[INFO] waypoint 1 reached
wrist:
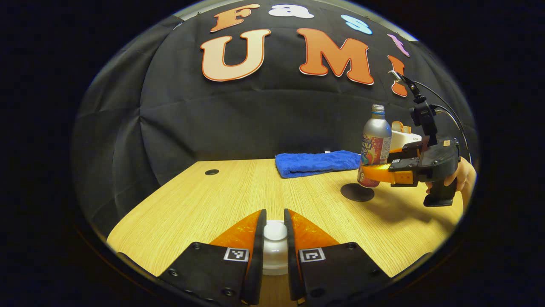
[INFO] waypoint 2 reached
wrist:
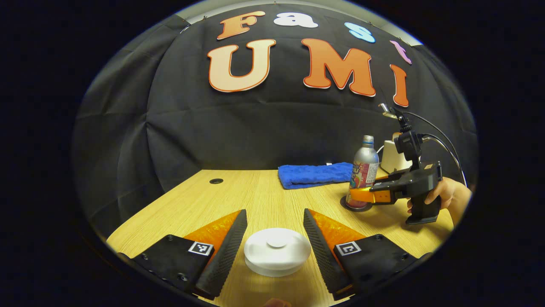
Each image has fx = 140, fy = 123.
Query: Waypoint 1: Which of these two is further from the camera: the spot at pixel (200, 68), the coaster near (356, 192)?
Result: spot at pixel (200, 68)
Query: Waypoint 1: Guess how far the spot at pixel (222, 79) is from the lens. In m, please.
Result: 0.446
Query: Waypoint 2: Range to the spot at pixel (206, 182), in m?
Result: 0.483
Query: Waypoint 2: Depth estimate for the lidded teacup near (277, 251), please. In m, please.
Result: 0.106
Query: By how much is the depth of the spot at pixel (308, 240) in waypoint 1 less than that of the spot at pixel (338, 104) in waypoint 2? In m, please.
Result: 0.423
